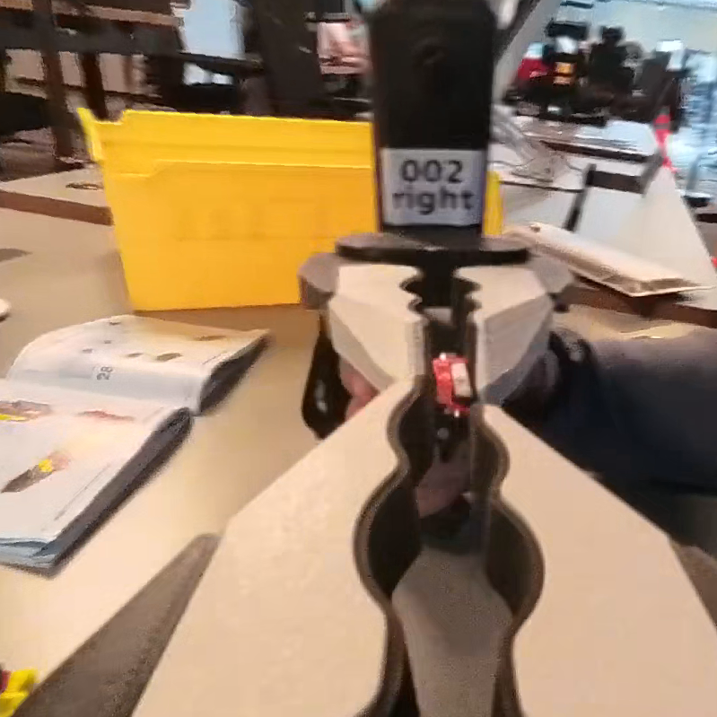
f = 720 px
As for the surface at (x=501, y=476) and the surface at (x=642, y=472), the farther away is the surface at (x=642, y=472).
As for the surface at (x=316, y=552) and the surface at (x=380, y=22), the farther away is the surface at (x=380, y=22).
As for the surface at (x=133, y=337) and the surface at (x=254, y=644), the farther away is the surface at (x=133, y=337).
Relative to the camera, the surface at (x=517, y=695) sits at a depth of 6.8 cm.
